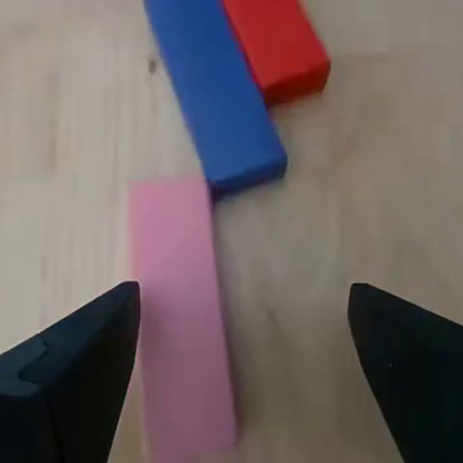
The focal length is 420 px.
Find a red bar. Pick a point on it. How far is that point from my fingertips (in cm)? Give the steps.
Where the fingertips would meet: pixel (245, 308), depth: about 11.0 cm
Red bar: pixel (284, 50), depth: about 13.4 cm
Ahead = object depth - fingertip depth = 13.4 - 11.0 = 2.4 cm
Right of the fingertips: about 1.5 cm
Down from the fingertips: about -7.9 cm
Straight-line distance = sqrt(ahead^2 + right^2 + down^2) = sqrt(2.4^2 + 1.5^2 + (-7.9)^2) = 8.4 cm
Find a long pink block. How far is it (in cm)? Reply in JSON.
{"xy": [184, 355], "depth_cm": 11.3}
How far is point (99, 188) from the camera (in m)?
0.141
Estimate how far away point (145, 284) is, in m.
0.120
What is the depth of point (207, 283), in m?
0.118
